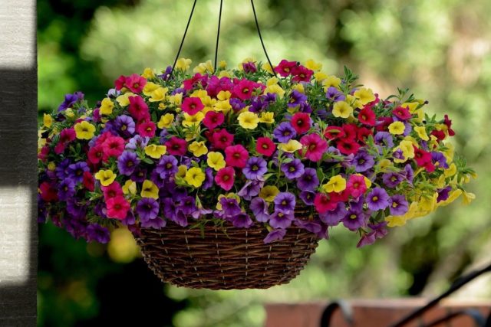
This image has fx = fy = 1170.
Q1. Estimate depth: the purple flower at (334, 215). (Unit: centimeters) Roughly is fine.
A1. The depth is 191 centimeters.

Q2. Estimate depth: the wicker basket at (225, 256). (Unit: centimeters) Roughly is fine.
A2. The depth is 196 centimeters.

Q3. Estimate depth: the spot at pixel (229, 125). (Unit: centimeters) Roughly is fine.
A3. The depth is 195 centimeters.

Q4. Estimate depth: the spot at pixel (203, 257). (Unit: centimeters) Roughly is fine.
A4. The depth is 197 centimeters.

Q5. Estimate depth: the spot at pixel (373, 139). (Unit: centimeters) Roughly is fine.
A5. The depth is 195 centimeters.

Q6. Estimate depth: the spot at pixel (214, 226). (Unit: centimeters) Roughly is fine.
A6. The depth is 193 centimeters.

